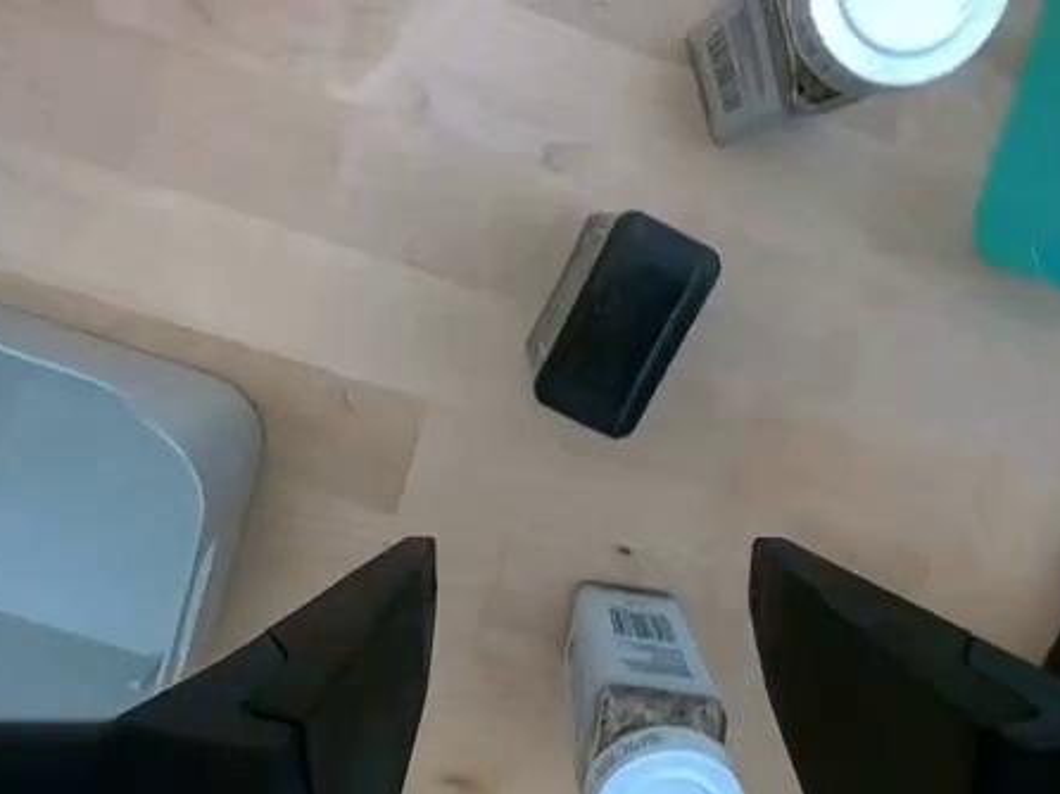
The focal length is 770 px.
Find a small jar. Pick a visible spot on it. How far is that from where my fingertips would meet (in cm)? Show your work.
Where the fingertips would meet: pixel (593, 561), depth: about 10.9 cm
Small jar: pixel (661, 788), depth: about 21.5 cm
Ahead = object depth - fingertip depth = 21.5 - 10.9 = 10.6 cm
Right of the fingertips: about 3.0 cm
Down from the fingertips: about 8.2 cm
Total distance = sqrt(ahead^2 + right^2 + down^2) = sqrt(10.6^2 + 3.0^2 + 8.2^2) = 13.7 cm
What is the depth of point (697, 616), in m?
0.320
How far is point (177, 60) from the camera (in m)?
0.260
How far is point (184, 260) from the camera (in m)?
0.278
